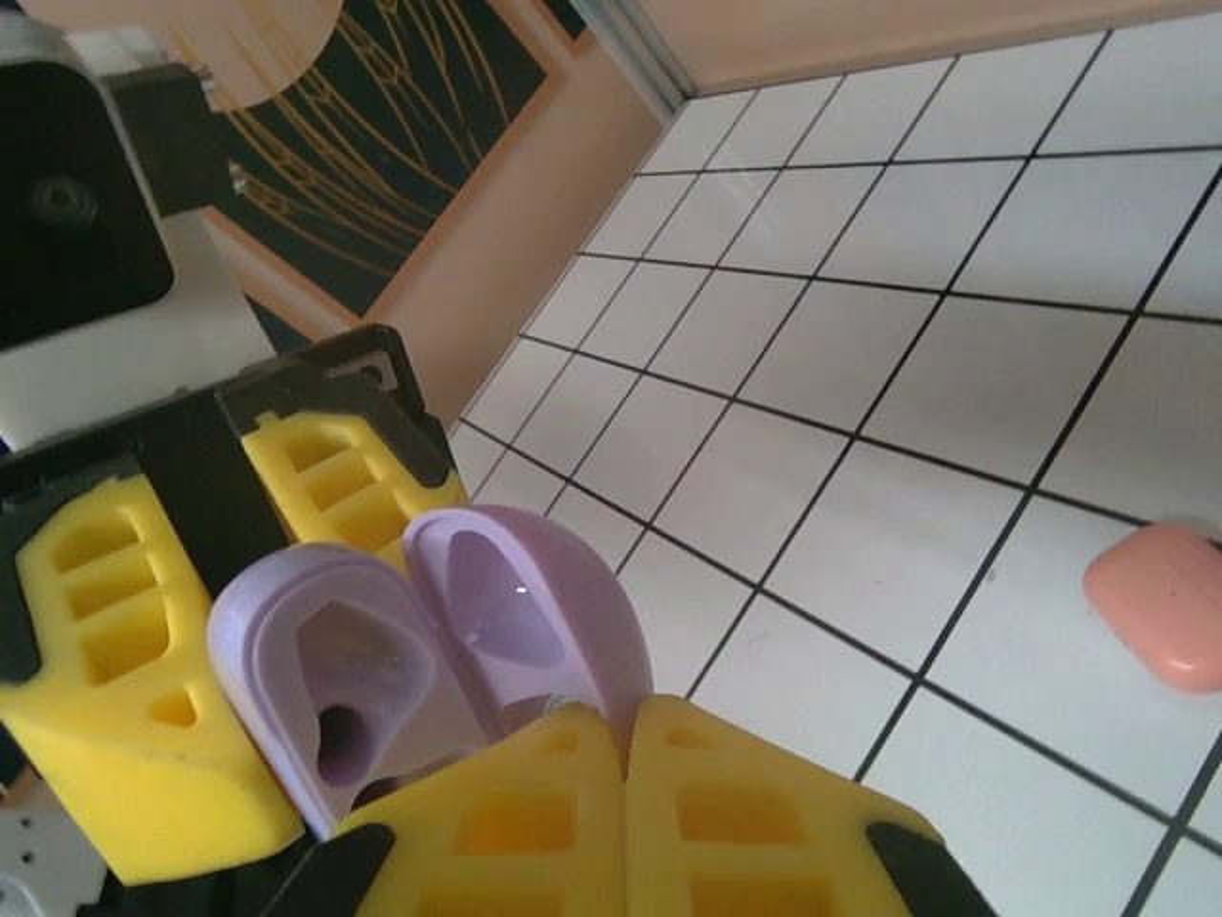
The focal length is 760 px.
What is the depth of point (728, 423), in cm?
48.8
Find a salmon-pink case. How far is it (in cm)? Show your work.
Pixel: (1161, 602)
Opposite edges: (1152, 524), (1152, 671)
Size in pixels = 671 − 524 = 147 px
Physical size ≈ 5.5 cm
Distance from the camera = focal length × physical size ÷ size in pixels = 760 × 5.5 ÷ 147 = 28.4 cm
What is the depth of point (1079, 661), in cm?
29.3
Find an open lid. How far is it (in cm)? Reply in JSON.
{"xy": [526, 602], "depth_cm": 8.9}
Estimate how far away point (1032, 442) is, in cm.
35.1
